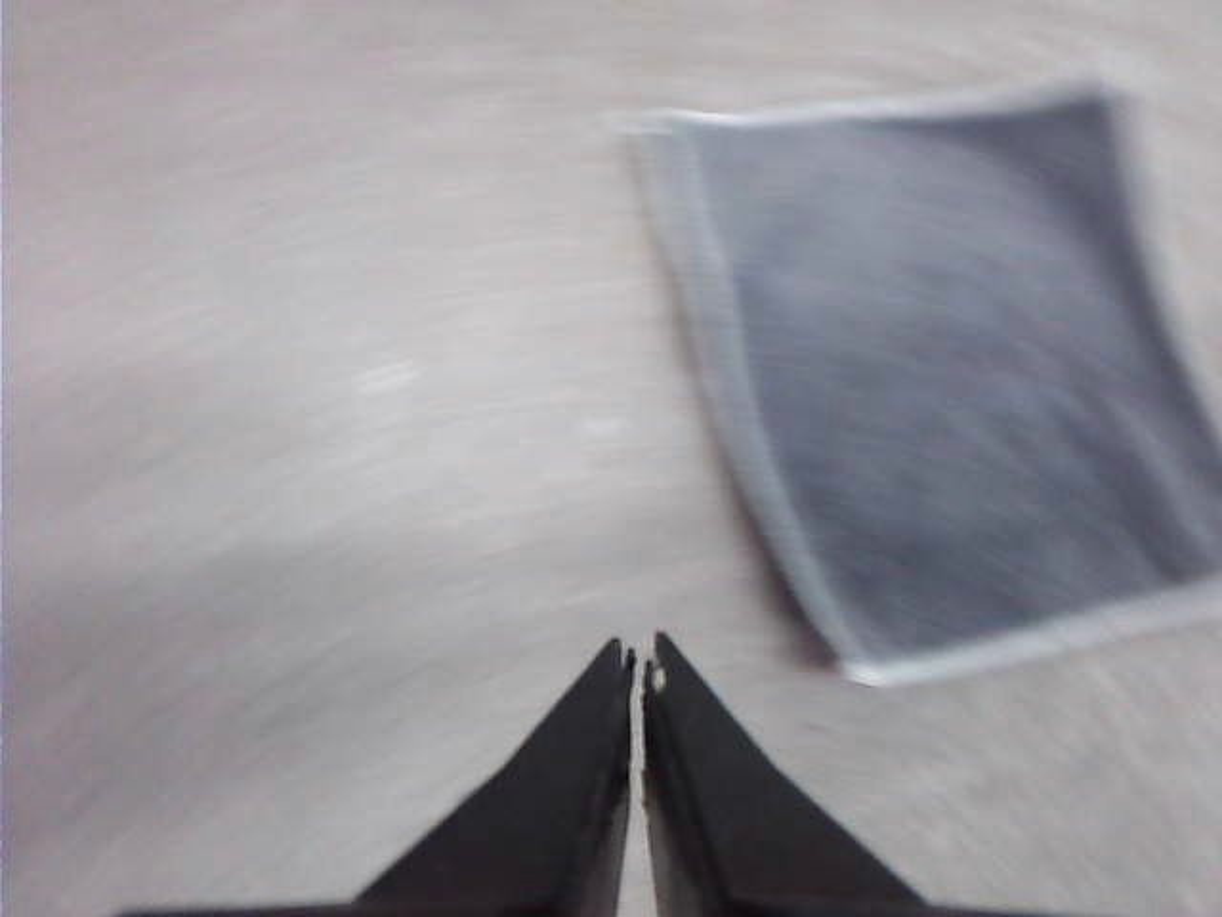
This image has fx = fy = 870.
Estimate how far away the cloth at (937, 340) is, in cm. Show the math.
Actual size ≈ 25.7 cm
Edge pixels: (868, 104), (1031, 656)
Apparent size = √((1031 − 868)² + (656 − 104)²) = 576 px
Distance = focal length × actual size / apparent size = 870 × 25.7 / 576 = 38.8 cm
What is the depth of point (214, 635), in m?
0.254
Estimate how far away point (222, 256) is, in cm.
29.9
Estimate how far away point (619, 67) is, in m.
0.379
